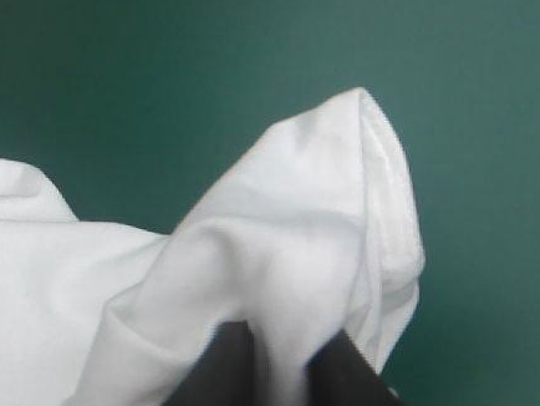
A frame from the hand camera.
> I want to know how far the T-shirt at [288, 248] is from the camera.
108 millimeters
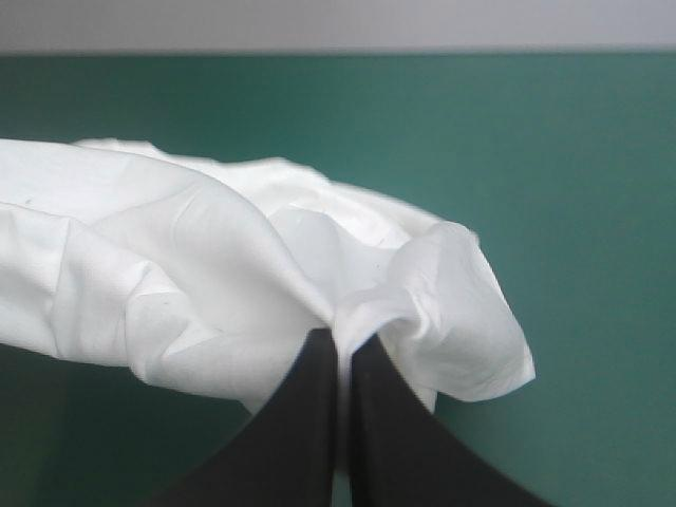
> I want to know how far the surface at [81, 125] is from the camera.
490 millimeters
